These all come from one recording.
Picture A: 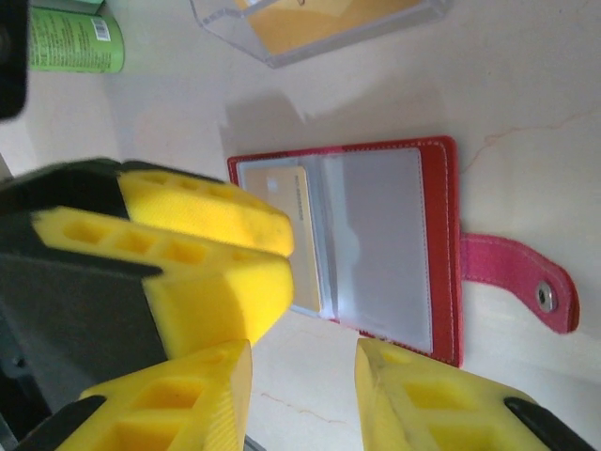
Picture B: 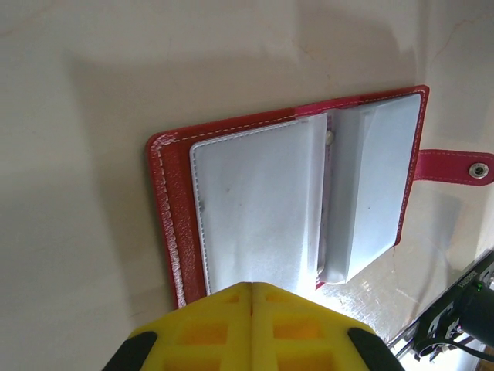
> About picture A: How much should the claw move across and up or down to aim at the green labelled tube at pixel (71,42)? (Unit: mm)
Move 195 millimeters to the left and 71 millimeters up.
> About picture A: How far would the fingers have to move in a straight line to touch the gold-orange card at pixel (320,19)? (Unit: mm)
I'd put it at 146 millimeters.
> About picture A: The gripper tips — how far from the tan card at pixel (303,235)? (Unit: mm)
Distance is 116 millimeters.
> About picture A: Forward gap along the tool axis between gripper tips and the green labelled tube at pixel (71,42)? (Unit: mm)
Roughly 273 millimeters ahead of the tips.
